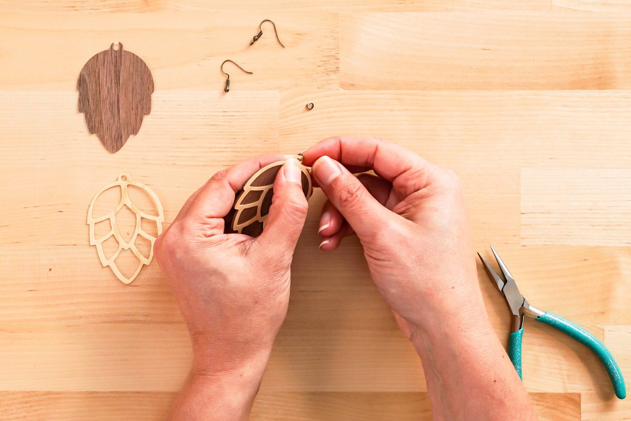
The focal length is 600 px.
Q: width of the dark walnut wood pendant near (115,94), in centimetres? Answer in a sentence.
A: The width of the dark walnut wood pendant near (115,94) is 4.3cm.
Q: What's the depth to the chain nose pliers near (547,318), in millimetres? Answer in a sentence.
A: The estimated depth of the chain nose pliers near (547,318) from the camera is 345mm.
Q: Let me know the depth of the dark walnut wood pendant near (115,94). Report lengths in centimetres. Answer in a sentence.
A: Seen from the camera, the dark walnut wood pendant near (115,94) lies at a depth of 36.1cm.
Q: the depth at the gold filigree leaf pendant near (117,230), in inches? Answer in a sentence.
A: The camera is separated from the gold filigree leaf pendant near (117,230) by 14.1in.
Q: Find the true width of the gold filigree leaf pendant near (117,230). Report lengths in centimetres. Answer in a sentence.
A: The real-world width of the gold filigree leaf pendant near (117,230) is close to 4.5cm.
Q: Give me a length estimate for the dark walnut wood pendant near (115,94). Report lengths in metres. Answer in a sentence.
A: The estimated length of the dark walnut wood pendant near (115,94) is 0.066m.
